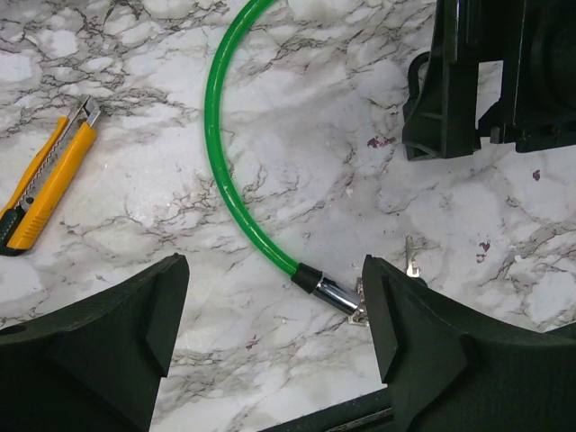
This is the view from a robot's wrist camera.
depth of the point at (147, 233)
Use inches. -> Roughly 11.5 in.
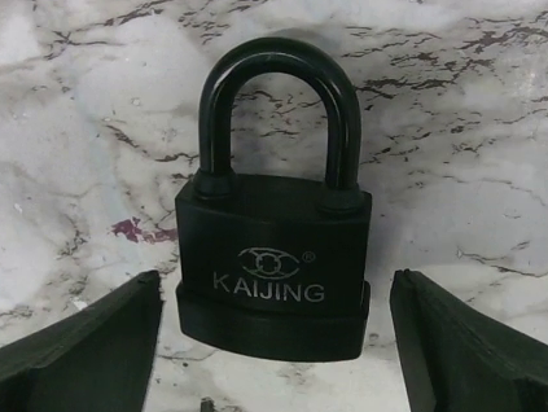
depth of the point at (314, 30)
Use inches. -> Roughly 5.0 in.
